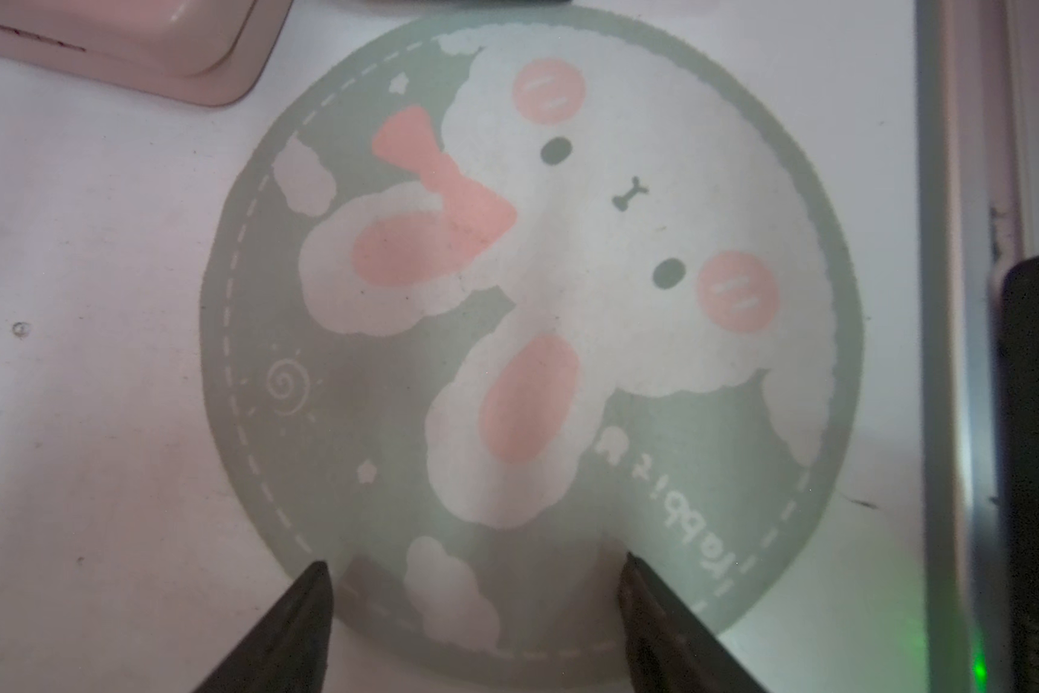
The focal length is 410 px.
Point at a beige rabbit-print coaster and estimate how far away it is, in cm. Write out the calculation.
Location: (535, 330)
Endpoints: (232, 482), (828, 203)
Size in pixels = sqrt((828 - 232)**2 + (482 - 203)**2) = 658 px
Physical size ~ 17.3 cm
Depth = focal length * physical size / size in pixels = 410 * 17.3 / 658 = 10.8 cm
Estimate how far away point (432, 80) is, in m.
0.122
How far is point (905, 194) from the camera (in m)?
0.108
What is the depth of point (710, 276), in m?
0.107
